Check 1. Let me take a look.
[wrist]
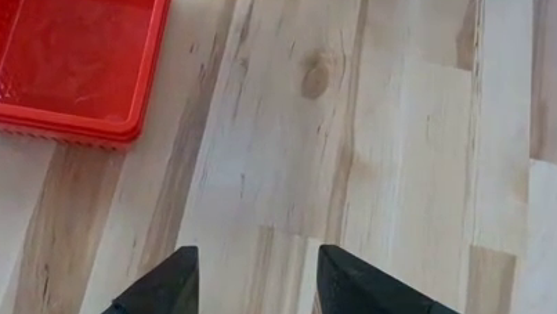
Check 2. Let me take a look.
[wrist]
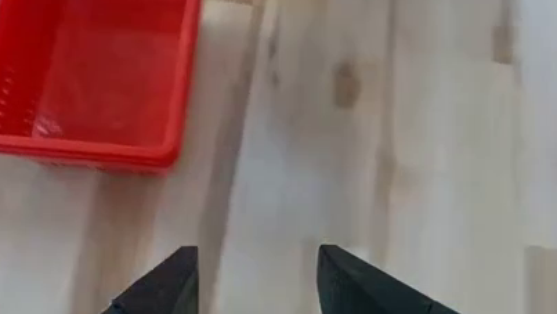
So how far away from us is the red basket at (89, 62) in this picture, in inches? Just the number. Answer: 11.8
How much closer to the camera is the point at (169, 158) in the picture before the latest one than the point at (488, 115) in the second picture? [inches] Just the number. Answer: 1.7
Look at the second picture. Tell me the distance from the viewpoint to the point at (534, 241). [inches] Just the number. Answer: 11.6
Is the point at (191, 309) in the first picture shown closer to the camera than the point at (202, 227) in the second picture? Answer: Yes.
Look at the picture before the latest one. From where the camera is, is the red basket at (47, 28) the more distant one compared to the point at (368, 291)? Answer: Yes.
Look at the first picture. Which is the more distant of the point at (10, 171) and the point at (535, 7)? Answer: point at (535, 7)
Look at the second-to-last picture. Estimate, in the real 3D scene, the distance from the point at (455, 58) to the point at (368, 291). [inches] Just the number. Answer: 12.0
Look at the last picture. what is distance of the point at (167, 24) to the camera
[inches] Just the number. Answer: 12.4
